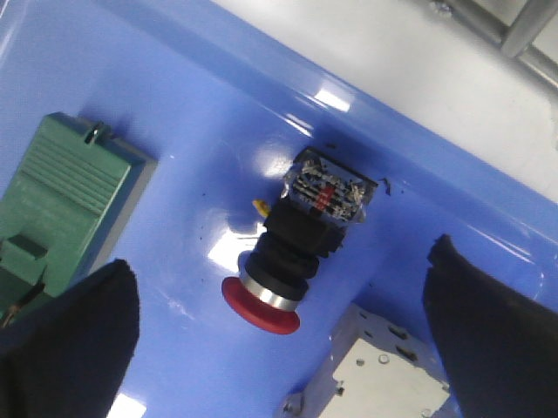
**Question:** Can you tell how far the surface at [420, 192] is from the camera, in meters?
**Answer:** 0.198 m

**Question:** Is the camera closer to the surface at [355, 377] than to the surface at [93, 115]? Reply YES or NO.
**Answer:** YES

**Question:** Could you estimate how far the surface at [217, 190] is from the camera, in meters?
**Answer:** 0.209 m

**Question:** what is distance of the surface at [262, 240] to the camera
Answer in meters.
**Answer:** 0.185 m

